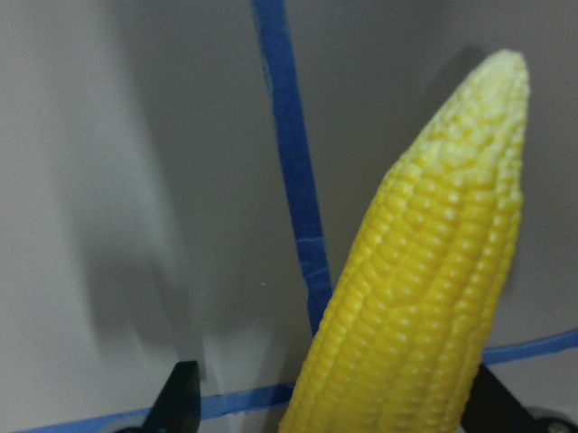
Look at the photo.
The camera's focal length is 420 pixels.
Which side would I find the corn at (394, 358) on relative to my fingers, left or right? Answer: right
